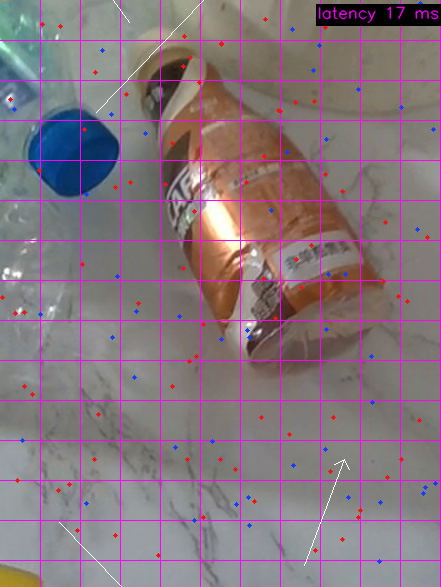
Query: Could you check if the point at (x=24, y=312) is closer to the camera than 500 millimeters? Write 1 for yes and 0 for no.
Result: 1
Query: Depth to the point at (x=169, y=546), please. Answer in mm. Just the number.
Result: 214
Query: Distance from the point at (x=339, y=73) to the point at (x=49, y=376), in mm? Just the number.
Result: 185
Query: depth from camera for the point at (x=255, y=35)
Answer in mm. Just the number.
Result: 277
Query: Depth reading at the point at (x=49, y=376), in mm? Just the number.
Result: 235
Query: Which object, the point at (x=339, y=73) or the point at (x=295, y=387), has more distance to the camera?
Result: point at (x=339, y=73)
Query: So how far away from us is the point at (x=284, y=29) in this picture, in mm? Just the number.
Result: 267
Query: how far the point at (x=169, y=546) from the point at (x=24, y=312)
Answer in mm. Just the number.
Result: 103
